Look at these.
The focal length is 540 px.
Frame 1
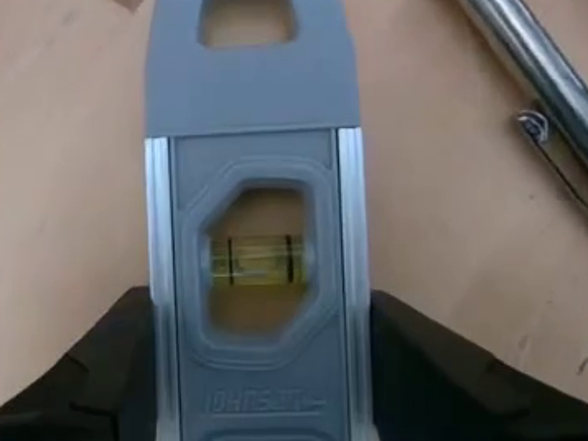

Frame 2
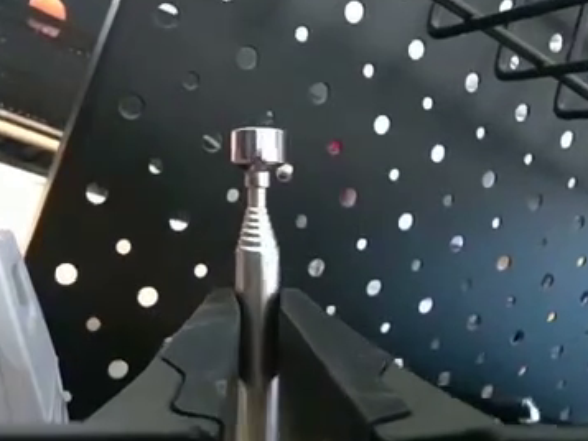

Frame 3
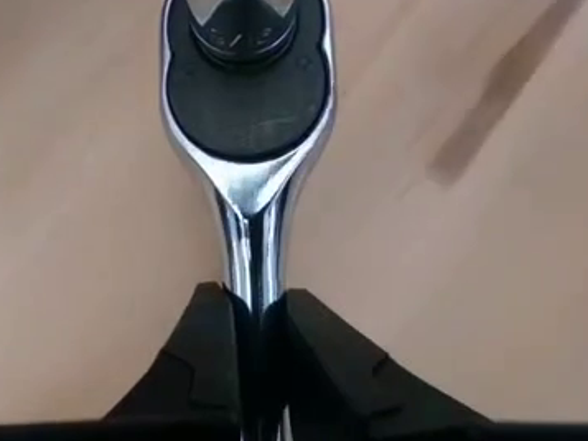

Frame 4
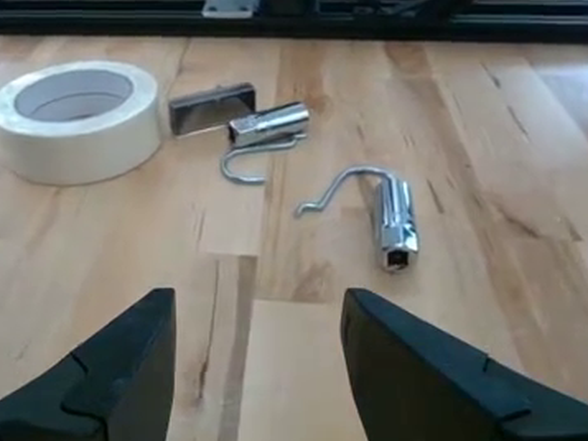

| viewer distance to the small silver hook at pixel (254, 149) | 36.8cm |
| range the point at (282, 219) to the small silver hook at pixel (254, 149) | 7.5cm |
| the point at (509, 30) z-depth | 53.4cm |
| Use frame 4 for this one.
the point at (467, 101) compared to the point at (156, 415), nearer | the point at (156, 415) |
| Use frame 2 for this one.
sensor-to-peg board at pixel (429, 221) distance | 19.6cm |
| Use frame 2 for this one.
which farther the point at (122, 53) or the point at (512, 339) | the point at (512, 339) |
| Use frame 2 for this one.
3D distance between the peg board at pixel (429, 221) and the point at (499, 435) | 15.8cm |
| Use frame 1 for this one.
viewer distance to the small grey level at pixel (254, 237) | 10.2cm |
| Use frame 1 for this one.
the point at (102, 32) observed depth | 10.8cm |
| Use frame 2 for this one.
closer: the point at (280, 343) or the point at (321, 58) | the point at (280, 343) |
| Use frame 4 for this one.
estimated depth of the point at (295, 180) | 34.6cm |
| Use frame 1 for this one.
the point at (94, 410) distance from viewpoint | 5.8cm |
